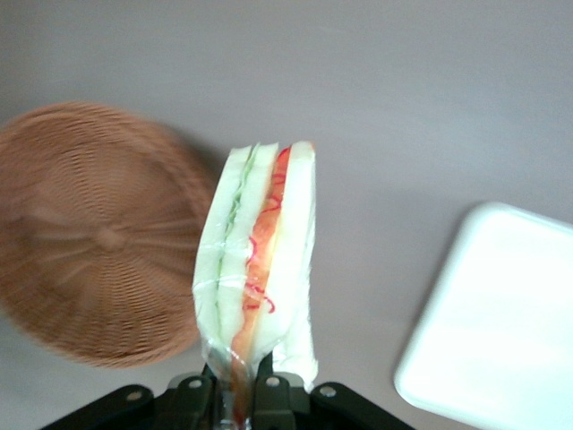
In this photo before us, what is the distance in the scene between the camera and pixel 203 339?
0.131 m

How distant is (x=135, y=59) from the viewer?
375 millimetres

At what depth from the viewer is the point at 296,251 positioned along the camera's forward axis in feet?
0.479

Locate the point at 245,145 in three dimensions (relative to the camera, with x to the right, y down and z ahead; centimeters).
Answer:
(-4.8, -8.2, 38.6)

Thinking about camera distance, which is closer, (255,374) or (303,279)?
(255,374)

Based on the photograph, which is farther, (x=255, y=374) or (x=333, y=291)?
(x=333, y=291)

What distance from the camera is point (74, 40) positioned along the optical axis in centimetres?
37.6

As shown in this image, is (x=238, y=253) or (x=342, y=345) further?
(x=342, y=345)

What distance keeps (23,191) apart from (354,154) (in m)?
0.377

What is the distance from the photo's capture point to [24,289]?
40.4 cm

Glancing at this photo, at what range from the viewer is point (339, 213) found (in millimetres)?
394

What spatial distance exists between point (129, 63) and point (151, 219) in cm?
17.3

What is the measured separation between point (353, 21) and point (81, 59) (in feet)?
0.970

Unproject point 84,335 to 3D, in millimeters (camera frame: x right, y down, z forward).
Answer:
(-243, 137, 409)

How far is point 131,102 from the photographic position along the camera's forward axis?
38.5 cm

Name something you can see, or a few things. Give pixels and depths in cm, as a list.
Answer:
- sandwich (260, 270): 13.9 cm
- tray (500, 322): 40.3 cm
- reddish-brown round wicker basket (98, 234): 41.2 cm

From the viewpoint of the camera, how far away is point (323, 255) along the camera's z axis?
0.406 meters

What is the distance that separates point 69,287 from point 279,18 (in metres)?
0.393
